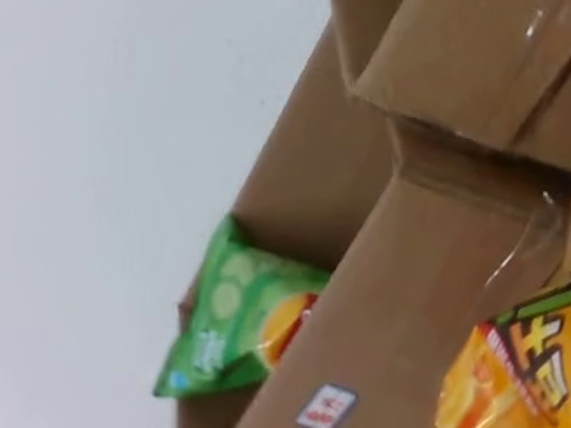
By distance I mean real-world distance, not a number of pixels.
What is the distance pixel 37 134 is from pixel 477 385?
413mm

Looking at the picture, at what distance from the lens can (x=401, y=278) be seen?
0.548 m

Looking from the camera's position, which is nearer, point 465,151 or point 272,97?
point 465,151

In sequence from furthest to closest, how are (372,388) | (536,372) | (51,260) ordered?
(51,260) > (372,388) > (536,372)

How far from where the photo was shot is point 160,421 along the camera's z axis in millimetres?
994

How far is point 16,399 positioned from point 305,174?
39.7 centimetres

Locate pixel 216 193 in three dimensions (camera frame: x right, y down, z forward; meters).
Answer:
(-0.053, -0.016, 0.814)

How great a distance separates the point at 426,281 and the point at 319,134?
0.180 meters

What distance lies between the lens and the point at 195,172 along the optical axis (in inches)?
31.50

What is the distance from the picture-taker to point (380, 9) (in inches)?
22.44

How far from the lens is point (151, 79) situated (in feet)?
2.437

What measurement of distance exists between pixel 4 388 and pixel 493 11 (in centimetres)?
63.7

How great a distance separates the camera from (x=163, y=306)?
0.893 meters

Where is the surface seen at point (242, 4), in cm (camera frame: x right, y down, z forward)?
(-2.9, -14.1, 70.7)

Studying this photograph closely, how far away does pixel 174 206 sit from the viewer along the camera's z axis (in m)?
0.820

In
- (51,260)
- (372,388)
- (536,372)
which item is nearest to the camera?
(536,372)

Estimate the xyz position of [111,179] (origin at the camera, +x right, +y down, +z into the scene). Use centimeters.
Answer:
(-13.1, -2.6, 79.9)

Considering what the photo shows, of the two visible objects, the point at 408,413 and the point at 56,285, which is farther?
the point at 56,285

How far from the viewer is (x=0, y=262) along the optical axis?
2.777 feet

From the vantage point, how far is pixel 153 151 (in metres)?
0.784

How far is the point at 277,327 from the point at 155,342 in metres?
0.253

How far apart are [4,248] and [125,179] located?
11.8cm

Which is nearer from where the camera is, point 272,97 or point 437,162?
point 437,162
